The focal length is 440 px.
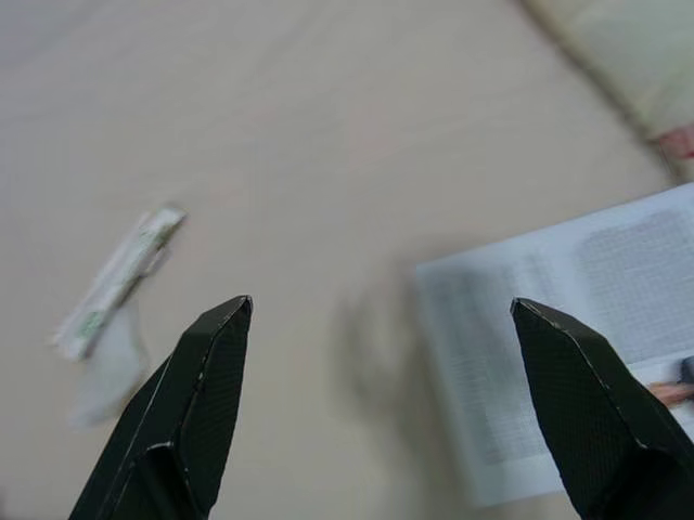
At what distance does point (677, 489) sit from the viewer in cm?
6.4

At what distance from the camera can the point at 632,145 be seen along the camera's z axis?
287 millimetres

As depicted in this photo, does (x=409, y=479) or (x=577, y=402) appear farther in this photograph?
(x=409, y=479)

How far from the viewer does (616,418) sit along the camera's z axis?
70mm

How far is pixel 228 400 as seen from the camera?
0.089m

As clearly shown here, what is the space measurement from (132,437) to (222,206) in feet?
0.985

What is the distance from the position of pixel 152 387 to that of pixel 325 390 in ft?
0.759

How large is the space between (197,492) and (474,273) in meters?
0.235

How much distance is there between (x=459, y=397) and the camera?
0.269 metres

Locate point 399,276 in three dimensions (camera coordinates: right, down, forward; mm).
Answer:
(36, 15, 302)

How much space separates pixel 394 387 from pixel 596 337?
212mm

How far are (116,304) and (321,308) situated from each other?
0.546 ft

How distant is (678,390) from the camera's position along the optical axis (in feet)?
0.769

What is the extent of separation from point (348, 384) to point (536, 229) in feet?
0.516

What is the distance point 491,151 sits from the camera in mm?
311

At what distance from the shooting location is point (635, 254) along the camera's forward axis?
258mm

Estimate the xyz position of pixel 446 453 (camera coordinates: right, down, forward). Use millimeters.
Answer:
(60, 120, 266)

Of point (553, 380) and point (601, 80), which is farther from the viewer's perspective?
point (601, 80)

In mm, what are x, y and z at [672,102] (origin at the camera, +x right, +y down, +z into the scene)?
(204, -95, 277)

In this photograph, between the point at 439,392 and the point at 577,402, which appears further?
the point at 439,392

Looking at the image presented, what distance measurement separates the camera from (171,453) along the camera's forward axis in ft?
0.214
